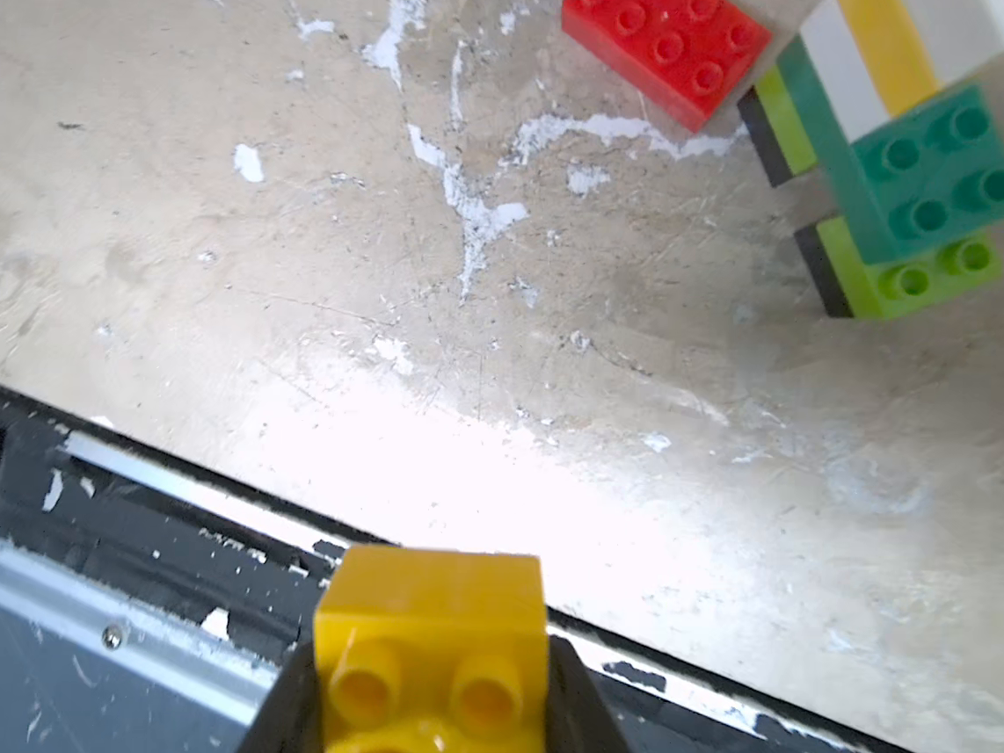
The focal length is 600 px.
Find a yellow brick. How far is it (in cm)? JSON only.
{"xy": [431, 621], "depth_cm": 7.9}
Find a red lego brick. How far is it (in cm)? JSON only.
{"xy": [677, 39], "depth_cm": 19.9}
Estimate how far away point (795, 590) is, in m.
0.216
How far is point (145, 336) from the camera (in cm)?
27.2
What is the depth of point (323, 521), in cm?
25.7
